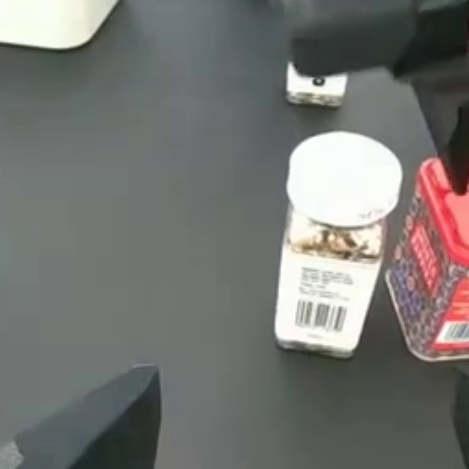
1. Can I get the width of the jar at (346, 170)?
Roughly 4.1 cm.
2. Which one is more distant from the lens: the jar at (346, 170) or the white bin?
The white bin.
